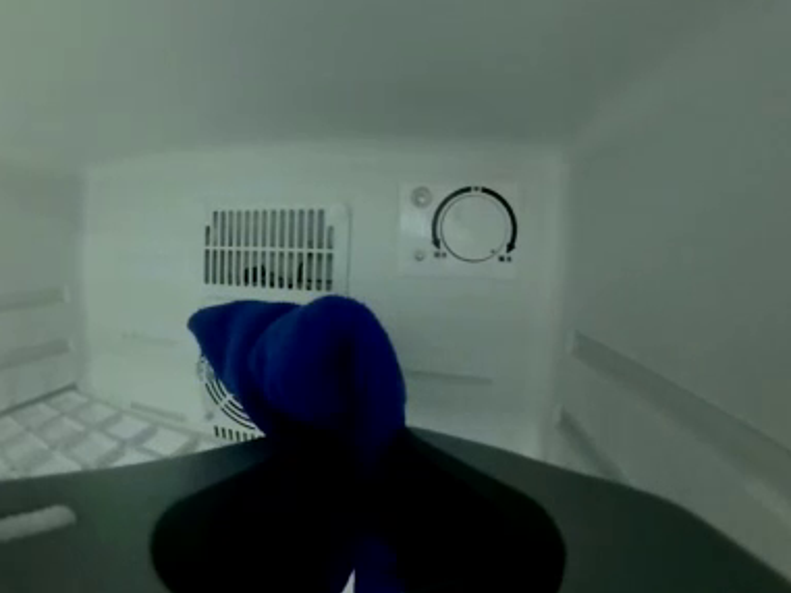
Between the blue cloth seen at x=318, y=365 and the slotted grille seen at x=287, y=247, the greater distance from the camera belongs to the slotted grille.
The slotted grille seen at x=287, y=247 measures 0.048 metres across.
